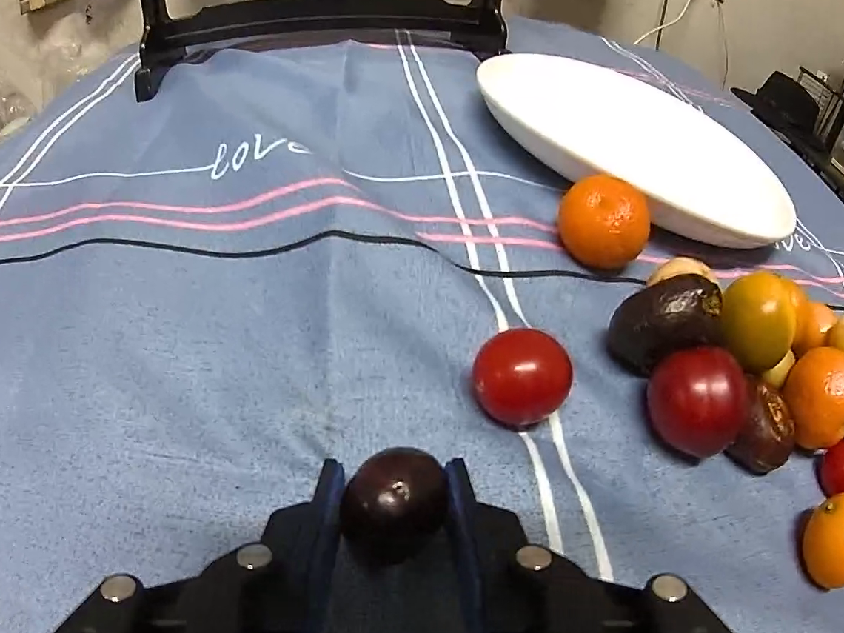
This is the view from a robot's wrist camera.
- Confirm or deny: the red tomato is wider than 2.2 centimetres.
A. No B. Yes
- B
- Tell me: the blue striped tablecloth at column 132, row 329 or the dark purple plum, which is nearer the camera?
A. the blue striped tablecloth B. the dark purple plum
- B
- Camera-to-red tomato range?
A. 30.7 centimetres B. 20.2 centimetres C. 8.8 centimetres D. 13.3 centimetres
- D
